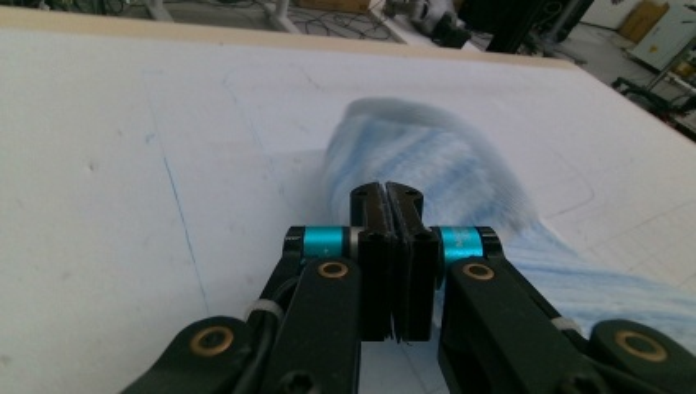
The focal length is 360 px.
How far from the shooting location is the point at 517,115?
0.380m

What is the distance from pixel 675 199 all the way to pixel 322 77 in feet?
1.221

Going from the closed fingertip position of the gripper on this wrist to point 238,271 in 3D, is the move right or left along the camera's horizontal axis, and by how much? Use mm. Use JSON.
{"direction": "left", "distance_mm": 58}

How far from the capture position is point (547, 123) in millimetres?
391

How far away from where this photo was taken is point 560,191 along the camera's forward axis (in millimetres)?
296

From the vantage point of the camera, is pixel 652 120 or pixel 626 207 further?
pixel 652 120

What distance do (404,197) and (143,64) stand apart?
23.0 cm

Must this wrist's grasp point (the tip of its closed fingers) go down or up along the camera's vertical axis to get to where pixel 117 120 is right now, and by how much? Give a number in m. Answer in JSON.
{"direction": "up", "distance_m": 0.051}

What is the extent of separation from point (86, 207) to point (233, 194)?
0.064m

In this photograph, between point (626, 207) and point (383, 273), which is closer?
point (383, 273)

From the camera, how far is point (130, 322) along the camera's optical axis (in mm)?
131

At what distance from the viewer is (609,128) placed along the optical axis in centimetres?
44.5

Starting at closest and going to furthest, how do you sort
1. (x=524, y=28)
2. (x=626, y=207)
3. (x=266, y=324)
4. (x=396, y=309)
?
1. (x=266, y=324)
2. (x=396, y=309)
3. (x=626, y=207)
4. (x=524, y=28)

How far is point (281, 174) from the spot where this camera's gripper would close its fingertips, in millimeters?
109

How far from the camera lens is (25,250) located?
137 millimetres

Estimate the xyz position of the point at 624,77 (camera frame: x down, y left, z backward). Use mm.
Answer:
(-1017, -2354, -3010)

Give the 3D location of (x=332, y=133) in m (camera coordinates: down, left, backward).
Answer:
(-0.045, 0.011, -0.253)

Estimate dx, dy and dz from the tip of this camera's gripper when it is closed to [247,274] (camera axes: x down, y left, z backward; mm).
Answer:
(27, 55, -45)

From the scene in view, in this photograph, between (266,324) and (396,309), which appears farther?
(396,309)

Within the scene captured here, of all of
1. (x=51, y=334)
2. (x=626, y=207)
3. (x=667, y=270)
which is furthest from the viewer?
(x=626, y=207)

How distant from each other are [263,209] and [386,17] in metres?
2.550

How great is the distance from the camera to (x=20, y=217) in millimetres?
145

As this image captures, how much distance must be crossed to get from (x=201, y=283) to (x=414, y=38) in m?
2.434

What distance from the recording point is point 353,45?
1.237 ft

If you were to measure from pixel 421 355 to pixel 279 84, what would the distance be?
217 mm

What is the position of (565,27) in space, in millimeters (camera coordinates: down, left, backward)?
(-1492, -1904, -3098)

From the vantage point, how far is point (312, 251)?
0.279 ft
